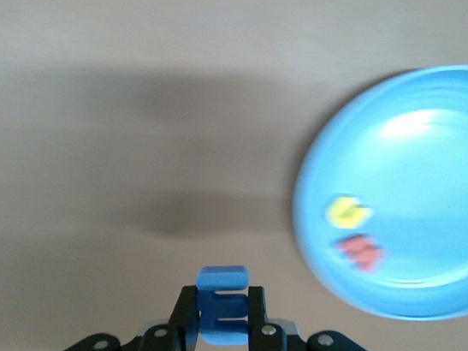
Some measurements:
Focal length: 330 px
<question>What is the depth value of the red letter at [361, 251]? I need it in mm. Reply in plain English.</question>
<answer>In this image, the depth of the red letter at [361, 251] is roughly 268 millimetres.</answer>
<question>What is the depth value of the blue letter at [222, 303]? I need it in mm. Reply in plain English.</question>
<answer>In this image, the depth of the blue letter at [222, 303] is roughly 144 millimetres.</answer>
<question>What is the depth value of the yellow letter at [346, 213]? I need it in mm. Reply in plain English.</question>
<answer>In this image, the depth of the yellow letter at [346, 213] is roughly 258 millimetres.</answer>
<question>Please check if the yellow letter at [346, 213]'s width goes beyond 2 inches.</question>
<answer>No</answer>
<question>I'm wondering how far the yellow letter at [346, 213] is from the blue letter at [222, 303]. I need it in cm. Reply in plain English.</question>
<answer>Straight-line distance, the blue letter at [222, 303] to the yellow letter at [346, 213]: 14.8 centimetres.</answer>
